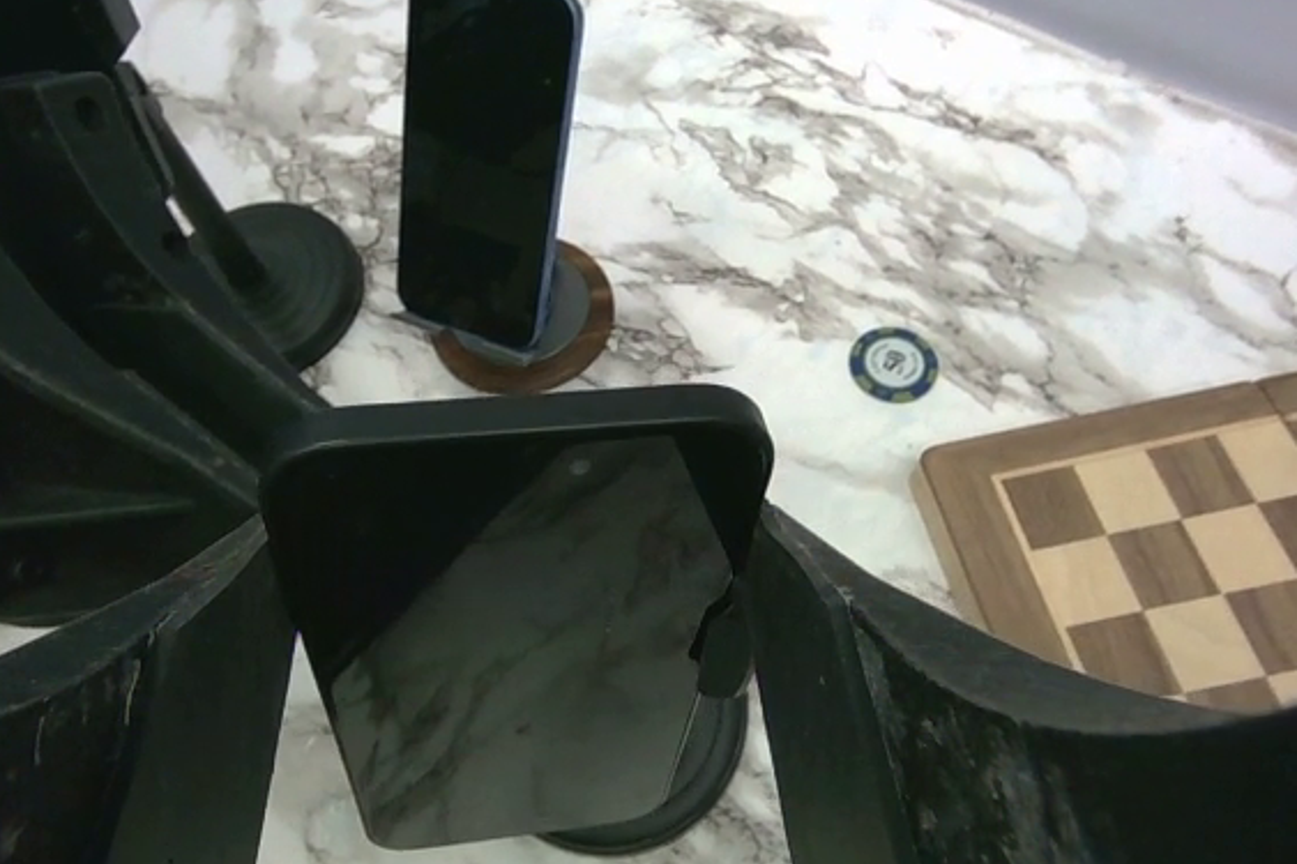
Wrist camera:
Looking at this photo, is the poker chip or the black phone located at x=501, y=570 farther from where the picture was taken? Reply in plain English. The poker chip is further away.
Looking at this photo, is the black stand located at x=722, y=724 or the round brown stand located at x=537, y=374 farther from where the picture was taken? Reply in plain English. The round brown stand is further away.
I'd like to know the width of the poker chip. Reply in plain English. Somewhere near 3.9 centimeters.
